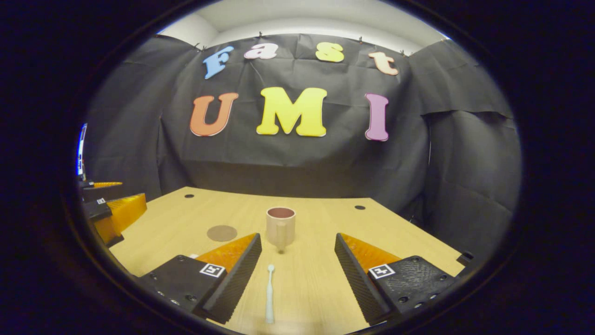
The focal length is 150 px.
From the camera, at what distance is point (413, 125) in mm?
638

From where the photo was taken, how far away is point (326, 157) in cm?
69.7

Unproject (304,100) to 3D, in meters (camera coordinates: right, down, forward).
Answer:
(0.027, -0.407, 0.676)

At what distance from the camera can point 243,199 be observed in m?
0.621

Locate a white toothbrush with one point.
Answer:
(269, 293)

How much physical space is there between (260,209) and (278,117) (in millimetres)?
497

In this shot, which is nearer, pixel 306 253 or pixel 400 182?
pixel 306 253

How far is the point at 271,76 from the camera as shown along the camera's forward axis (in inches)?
26.25

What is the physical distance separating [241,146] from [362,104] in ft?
2.213

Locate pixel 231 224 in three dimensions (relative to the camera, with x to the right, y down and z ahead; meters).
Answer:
(-0.212, 0.187, 0.404)

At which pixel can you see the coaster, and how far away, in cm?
[221,232], 34.9 cm

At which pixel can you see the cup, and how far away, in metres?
(280, 225), 0.294 metres

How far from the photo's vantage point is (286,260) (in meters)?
0.281

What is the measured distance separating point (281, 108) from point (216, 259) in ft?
2.447

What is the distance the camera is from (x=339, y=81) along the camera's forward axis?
665 millimetres

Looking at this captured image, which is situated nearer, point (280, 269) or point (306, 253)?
point (280, 269)

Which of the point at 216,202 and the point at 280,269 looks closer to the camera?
the point at 280,269

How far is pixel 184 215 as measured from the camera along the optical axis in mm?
390

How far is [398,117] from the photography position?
643 mm

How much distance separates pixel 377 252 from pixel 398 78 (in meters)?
1.081
